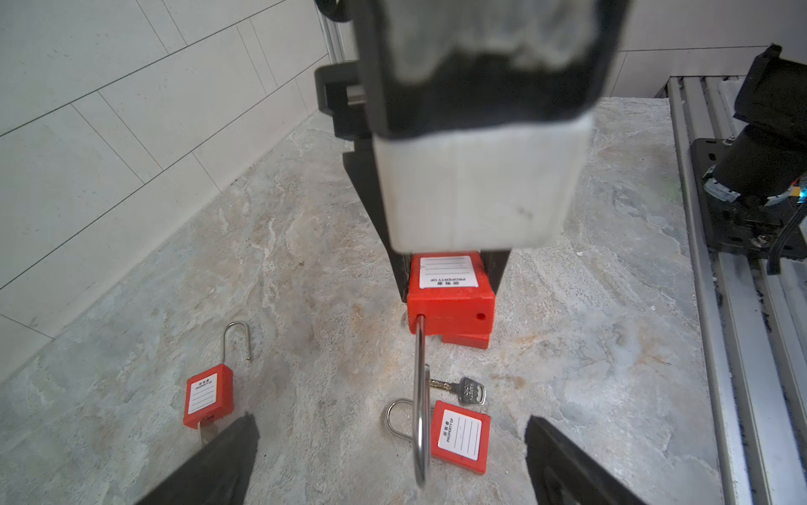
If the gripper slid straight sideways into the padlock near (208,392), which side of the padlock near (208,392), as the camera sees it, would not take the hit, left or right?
left
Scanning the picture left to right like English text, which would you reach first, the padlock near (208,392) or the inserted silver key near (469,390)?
the padlock
